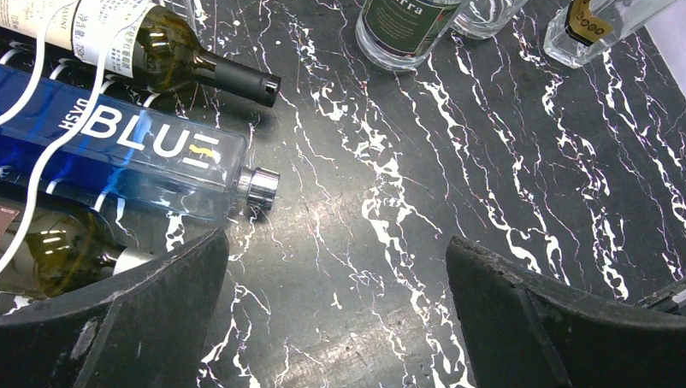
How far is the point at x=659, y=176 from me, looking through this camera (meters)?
roughly 0.494m

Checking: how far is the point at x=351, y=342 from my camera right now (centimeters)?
roughly 34.6cm

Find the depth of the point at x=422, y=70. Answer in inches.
roughly 17.5in

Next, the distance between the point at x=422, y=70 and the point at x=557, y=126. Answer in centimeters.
roughly 19.1cm

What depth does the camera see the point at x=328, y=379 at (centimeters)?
roughly 33.2cm

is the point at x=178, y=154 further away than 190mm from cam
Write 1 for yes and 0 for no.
1

